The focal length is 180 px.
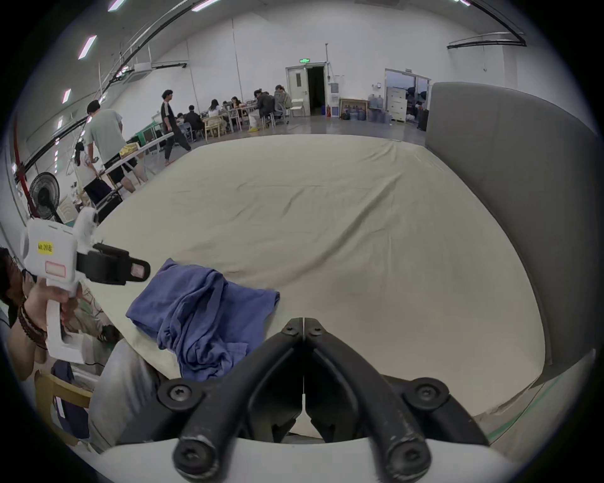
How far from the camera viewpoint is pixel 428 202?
1.567 feet

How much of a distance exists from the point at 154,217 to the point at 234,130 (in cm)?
560.0

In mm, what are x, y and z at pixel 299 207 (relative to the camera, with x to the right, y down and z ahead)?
(-6, -97, 494)

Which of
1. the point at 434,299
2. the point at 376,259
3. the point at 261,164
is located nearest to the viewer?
the point at 434,299

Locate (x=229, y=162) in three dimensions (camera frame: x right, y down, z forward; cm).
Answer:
(-39.4, -43.1, 86.0)

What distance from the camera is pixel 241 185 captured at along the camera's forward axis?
625 mm

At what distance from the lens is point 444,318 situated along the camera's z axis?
234 millimetres

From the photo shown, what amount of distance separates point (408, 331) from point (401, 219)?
0.978 feet

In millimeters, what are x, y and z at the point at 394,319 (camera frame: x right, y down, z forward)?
(154, 129, 256)

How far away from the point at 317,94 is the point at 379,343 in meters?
7.751

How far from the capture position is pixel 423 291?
28.1cm

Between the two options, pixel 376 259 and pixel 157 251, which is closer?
pixel 376 259

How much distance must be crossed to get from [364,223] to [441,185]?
18.68 inches

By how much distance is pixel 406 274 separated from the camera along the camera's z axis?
31.3 centimetres

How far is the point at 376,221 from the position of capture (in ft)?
1.408

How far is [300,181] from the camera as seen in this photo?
60.3 centimetres

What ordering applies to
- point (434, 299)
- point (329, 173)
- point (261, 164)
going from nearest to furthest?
1. point (434, 299)
2. point (329, 173)
3. point (261, 164)

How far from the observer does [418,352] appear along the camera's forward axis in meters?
0.207

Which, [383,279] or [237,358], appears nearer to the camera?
[237,358]

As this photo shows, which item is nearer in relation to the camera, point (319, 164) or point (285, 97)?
point (319, 164)

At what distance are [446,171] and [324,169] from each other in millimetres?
662

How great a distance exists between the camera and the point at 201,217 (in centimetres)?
50.6

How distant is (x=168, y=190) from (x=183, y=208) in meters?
0.329
